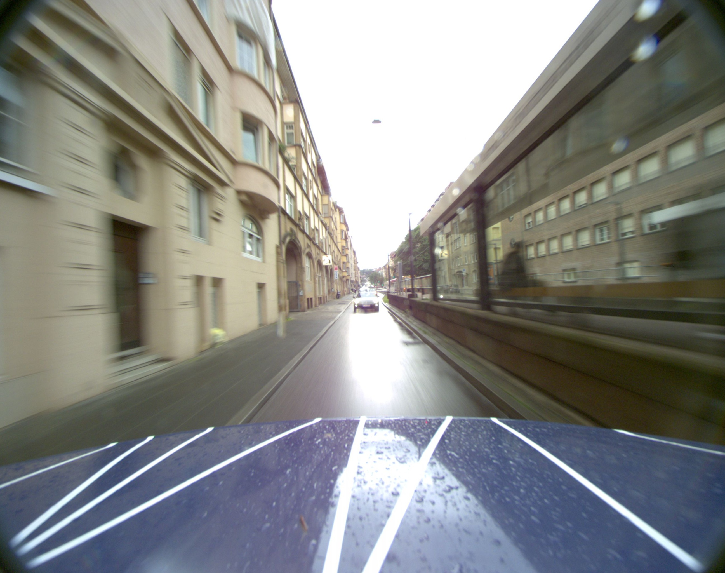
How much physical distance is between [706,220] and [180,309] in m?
7.59

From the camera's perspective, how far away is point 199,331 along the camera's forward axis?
6.73 meters

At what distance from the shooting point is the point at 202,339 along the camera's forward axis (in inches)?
266

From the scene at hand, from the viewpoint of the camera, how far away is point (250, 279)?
9.59 m

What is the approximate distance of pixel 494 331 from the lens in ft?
13.1

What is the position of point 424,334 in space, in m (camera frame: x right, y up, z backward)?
(1.92, -1.43, -8.04)

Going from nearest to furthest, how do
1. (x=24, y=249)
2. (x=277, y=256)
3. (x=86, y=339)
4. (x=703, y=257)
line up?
1. (x=703, y=257)
2. (x=24, y=249)
3. (x=86, y=339)
4. (x=277, y=256)

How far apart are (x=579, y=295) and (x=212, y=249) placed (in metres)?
15.2

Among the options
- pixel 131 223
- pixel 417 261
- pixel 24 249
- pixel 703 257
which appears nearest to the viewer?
pixel 703 257

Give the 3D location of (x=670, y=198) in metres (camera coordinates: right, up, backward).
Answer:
(2.15, 0.64, -1.79)

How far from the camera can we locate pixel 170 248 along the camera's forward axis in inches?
215

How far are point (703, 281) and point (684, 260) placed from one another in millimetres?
167

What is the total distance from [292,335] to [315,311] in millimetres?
9346

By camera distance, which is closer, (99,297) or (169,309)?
(99,297)

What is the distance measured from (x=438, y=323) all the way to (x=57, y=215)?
7.53 meters

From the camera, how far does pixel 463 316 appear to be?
5838 millimetres

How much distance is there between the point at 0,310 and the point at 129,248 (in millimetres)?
2443

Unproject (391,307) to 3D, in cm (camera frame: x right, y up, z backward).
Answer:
(207, -135, -1900)

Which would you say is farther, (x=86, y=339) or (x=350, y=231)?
(x=350, y=231)

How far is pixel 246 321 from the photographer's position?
358 inches

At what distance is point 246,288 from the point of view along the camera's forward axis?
360 inches

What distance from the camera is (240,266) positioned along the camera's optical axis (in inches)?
348

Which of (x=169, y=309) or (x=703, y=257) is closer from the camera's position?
(x=703, y=257)
